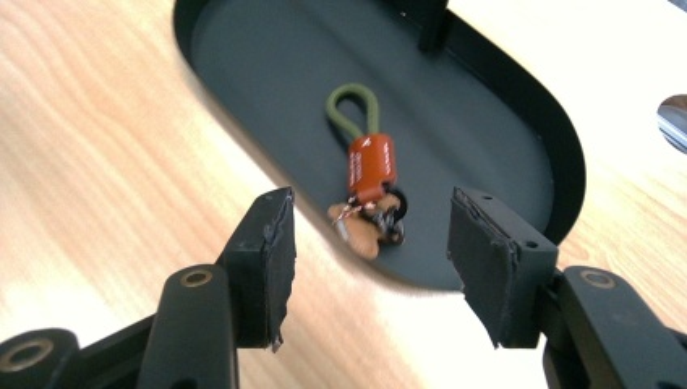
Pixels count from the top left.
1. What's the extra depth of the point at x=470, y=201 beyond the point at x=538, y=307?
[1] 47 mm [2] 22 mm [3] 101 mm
2
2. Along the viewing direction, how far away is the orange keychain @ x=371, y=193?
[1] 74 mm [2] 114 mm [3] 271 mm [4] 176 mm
4
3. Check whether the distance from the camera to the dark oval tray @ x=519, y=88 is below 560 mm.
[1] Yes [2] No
1
